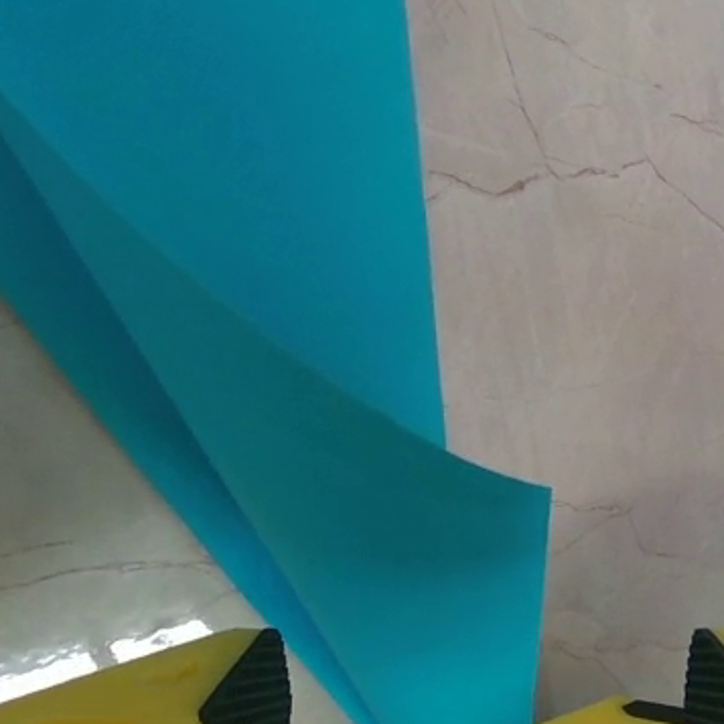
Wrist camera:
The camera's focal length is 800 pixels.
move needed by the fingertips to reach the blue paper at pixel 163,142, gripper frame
Left by 4.3 cm, then up by 5.3 cm, then forward by 4.0 cm
